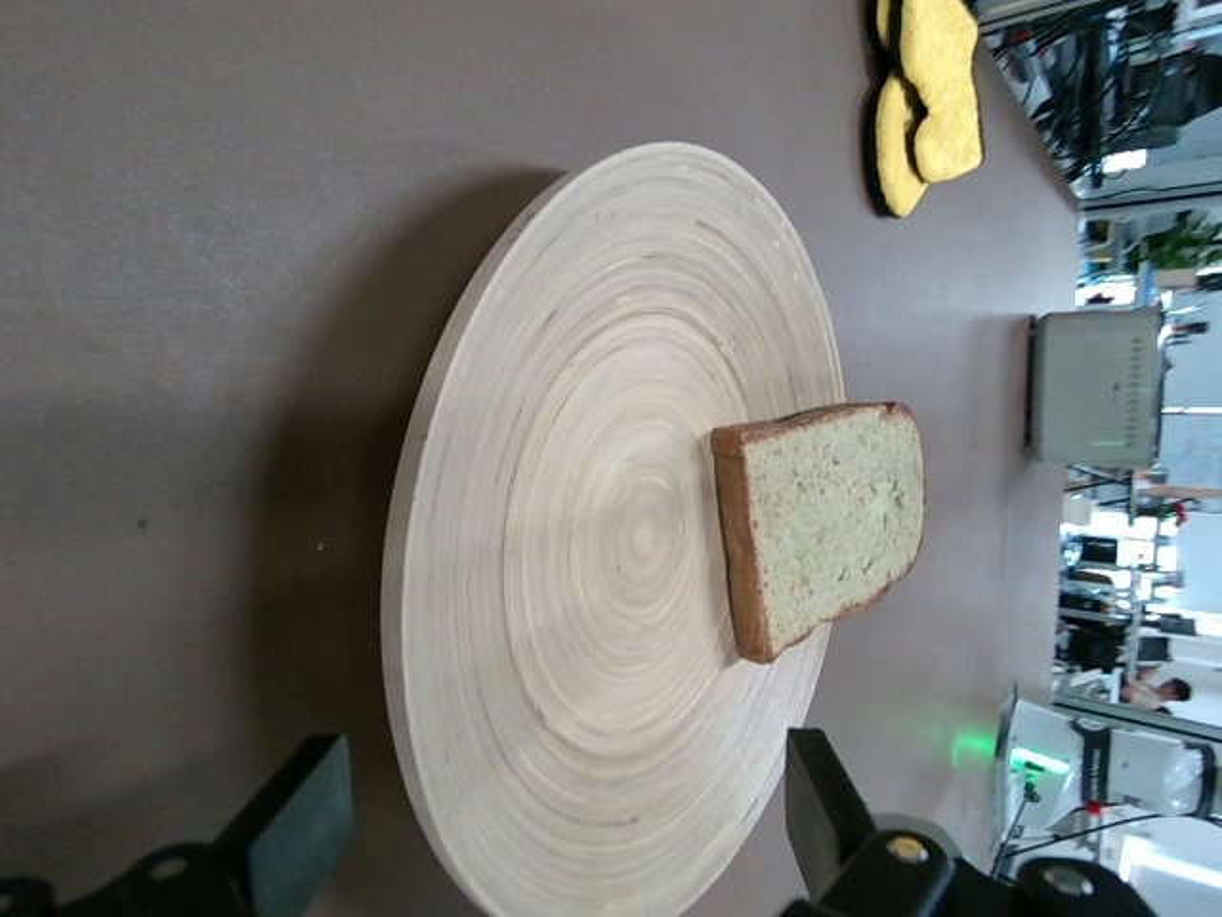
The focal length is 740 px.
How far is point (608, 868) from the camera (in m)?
0.275
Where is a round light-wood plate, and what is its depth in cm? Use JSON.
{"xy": [592, 744], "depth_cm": 28.6}
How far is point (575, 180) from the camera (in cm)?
21.9
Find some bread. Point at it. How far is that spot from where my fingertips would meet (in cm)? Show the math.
Where the fingertips would meet: at (570, 746), depth ≈ 16.4 cm
Bread: at (821, 488), depth ≈ 37.2 cm
Forward = object depth - fingertip depth = 37.2 - 16.4 = 20.8 cm
Right of the fingertips ≈ 11.3 cm
Down from the fingertips ≈ -5.2 cm
Straight-line distance = sqrt(forward^2 + right^2 + down^2) = sqrt(20.8^2 + 11.3^2 + (-5.2)^2) = 24.2 cm
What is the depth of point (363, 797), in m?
0.226
